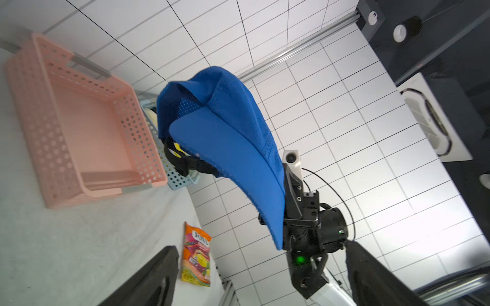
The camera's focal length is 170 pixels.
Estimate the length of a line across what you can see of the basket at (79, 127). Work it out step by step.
True size ≈ 29.5 cm
Opposite edges: (60, 46), (108, 198)
Size in pixels = √((108 − 60)² + (198 − 46)²) = 159 px
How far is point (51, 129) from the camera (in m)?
0.27
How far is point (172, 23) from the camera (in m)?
0.45
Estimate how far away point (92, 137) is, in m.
0.41
